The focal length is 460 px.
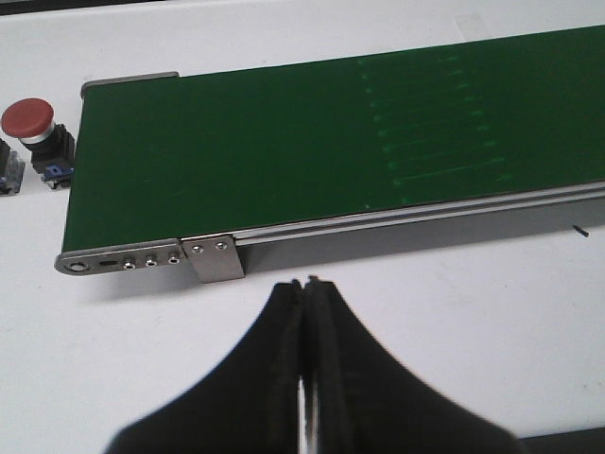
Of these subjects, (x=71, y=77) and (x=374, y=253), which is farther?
(x=71, y=77)

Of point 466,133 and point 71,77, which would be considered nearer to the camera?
point 466,133

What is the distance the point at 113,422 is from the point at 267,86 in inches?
10.54

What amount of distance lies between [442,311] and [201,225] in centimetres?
18.8

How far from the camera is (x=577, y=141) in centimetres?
33.8

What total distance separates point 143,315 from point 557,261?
1.059ft

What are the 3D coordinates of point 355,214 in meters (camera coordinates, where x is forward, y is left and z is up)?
(0.312, -0.035, -0.006)

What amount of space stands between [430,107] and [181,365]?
26.6 cm

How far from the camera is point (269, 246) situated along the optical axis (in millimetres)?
380

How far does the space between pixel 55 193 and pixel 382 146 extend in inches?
11.36

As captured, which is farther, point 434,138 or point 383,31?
point 383,31

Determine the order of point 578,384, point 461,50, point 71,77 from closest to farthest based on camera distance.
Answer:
point 578,384 < point 461,50 < point 71,77

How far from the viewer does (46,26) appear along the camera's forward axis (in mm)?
526

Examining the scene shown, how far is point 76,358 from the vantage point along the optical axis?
0.336 metres

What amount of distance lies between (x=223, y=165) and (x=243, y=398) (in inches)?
10.94

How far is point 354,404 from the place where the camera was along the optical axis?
0.067 m

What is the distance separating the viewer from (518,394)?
0.317 meters

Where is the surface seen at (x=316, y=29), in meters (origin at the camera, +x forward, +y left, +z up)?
(0.515, -0.014, 0.195)

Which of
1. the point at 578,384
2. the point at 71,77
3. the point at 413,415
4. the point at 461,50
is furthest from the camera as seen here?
the point at 71,77

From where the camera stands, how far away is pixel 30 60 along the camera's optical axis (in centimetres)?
49.8

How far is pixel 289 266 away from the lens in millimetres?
371

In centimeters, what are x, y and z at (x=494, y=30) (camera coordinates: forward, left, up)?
(50.8, -20.8, 19.0)

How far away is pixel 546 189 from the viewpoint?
12.57 inches
